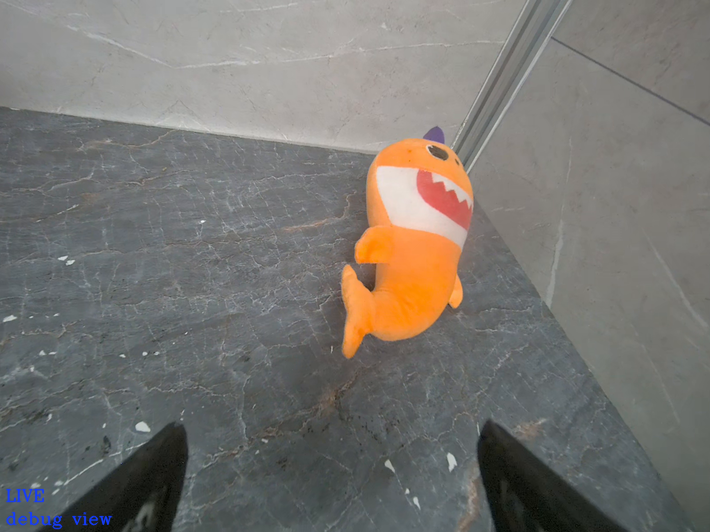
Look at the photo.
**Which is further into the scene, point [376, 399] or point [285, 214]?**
I think point [285, 214].

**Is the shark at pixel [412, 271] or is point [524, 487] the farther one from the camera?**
The shark at pixel [412, 271] is the farther one.

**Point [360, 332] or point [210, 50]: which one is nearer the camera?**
point [360, 332]

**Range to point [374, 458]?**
About 8.1 inches.

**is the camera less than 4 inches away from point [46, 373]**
no

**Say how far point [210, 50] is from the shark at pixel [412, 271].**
~13.8 inches

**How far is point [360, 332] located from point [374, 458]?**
Best guess: 3.2 inches.

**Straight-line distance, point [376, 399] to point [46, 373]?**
About 8.8 inches apart.

